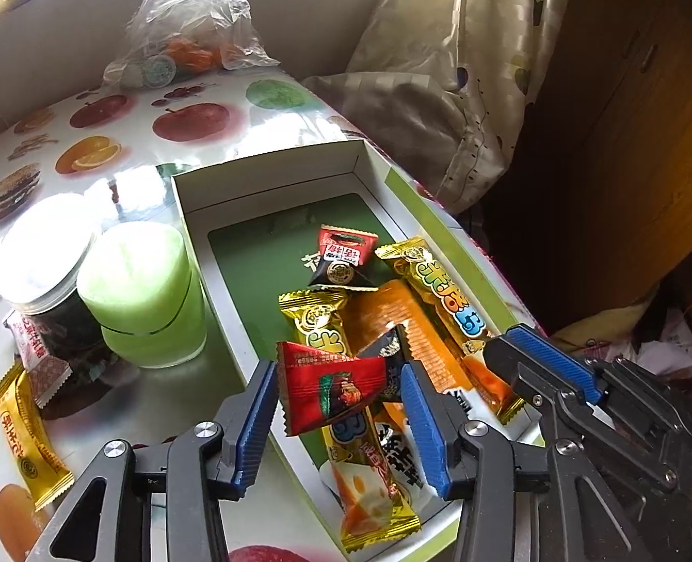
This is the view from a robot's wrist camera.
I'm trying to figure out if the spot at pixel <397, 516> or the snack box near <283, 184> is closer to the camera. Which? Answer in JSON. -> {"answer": "spot at pixel <397, 516>"}
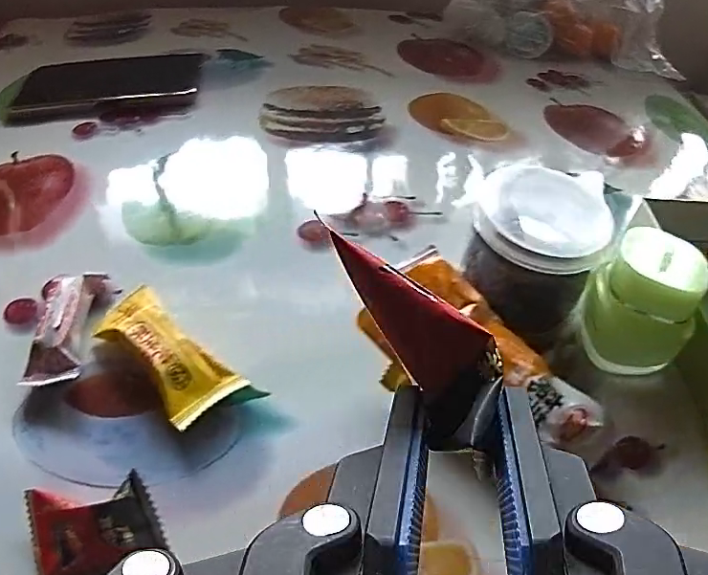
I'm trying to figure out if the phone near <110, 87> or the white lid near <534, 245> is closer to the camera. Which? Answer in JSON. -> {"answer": "white lid"}
